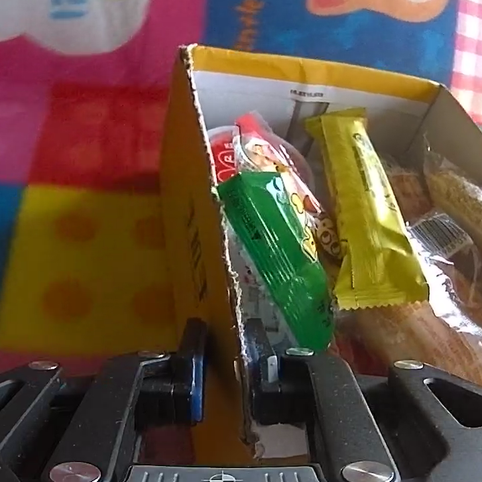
Prompt: What are the camera-frame x, y, z coordinates of the green snack pack, in centimetres? The axes are x right, y down, z forward.
Response: (1.7, 1.1, 15.8)

Prompt: What is the 3D position of the yellow bar relative to the camera, given as x, y, z in centimetres with axes x right, y down, z forward?
Response: (5.3, 0.0, 17.8)

